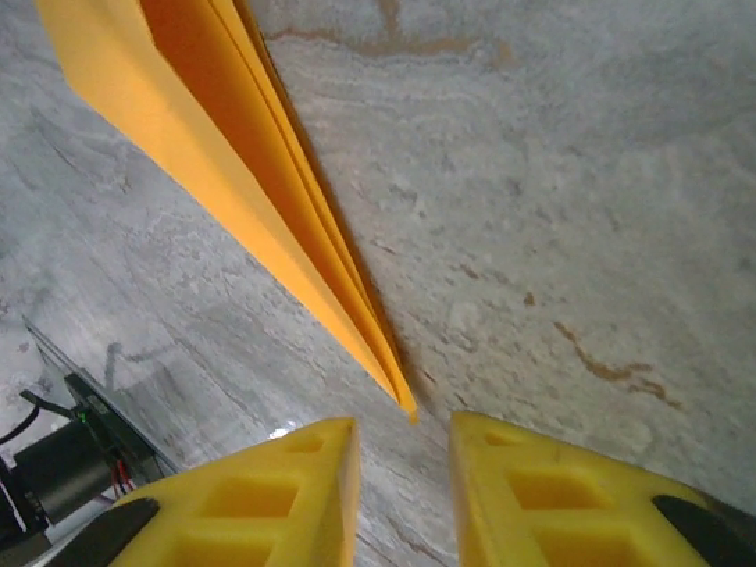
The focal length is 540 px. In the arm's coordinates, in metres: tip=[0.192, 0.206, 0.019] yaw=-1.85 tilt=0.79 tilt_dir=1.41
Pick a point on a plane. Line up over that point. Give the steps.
Plane: pixel (191, 82)
Spot straight below the gripper: (434, 415)
Offset right in the picture ≈ -0.053 m
Offset up in the picture ≈ 0.052 m
Picture right, in the arm's axes = (cos(yaw), sin(yaw)) = (cos(-1.85), sin(-1.85)) = (-0.276, -0.961)
Picture up, in the arm's axes = (-sin(yaw), cos(yaw)) = (0.961, -0.276)
Move = offset right · picture right + offset up · picture up = -0.053 · (-0.276, -0.961) + 0.052 · (0.961, -0.276) = (0.065, 0.037) m
New position = tip + move = (0.192, 0.206) + (0.065, 0.037) = (0.257, 0.243) m
Length of the move = √(0.065² + 0.037²) = 0.075 m
Already lined up (within 0.02 m)? 0.075 ≥ 0.02, so no
